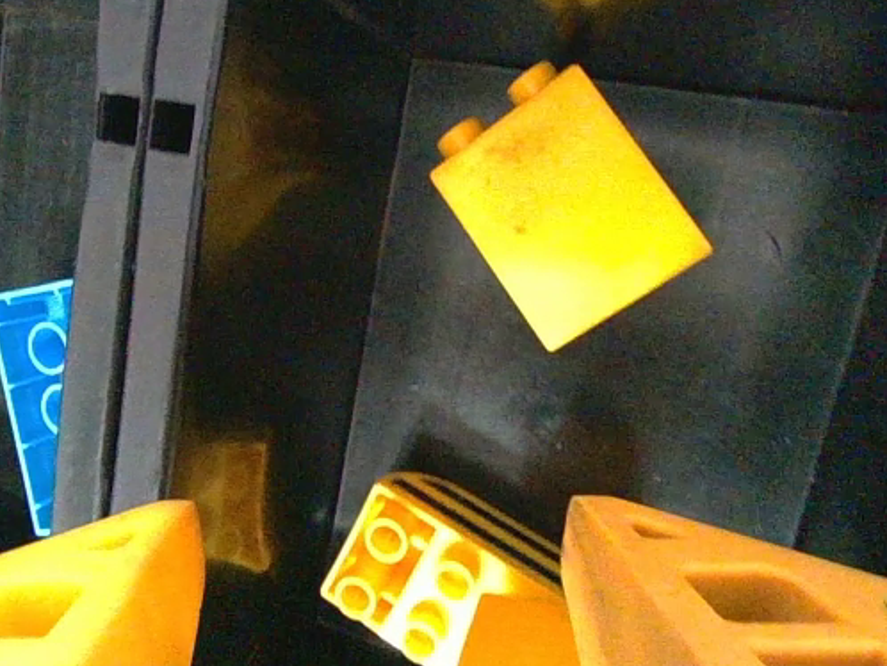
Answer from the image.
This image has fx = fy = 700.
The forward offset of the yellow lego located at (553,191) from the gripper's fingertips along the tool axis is 0.045 meters.
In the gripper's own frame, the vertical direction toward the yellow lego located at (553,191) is up.
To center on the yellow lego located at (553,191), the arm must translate right.
